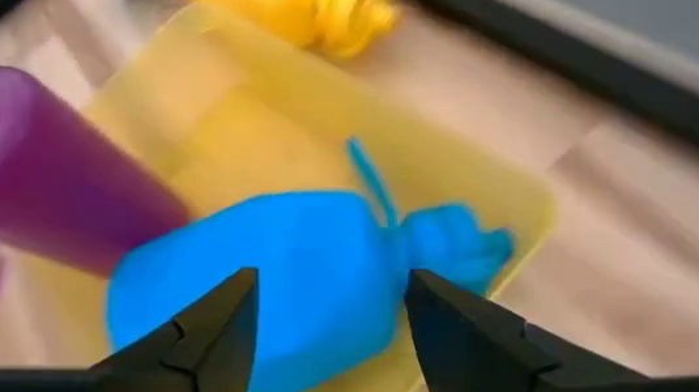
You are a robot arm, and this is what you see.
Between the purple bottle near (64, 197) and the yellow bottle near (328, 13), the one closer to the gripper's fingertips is the purple bottle.
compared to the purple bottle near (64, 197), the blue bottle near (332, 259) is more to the right in this shot.
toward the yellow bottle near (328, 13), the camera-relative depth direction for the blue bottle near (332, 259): farther
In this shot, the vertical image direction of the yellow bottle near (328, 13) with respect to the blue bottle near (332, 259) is up.
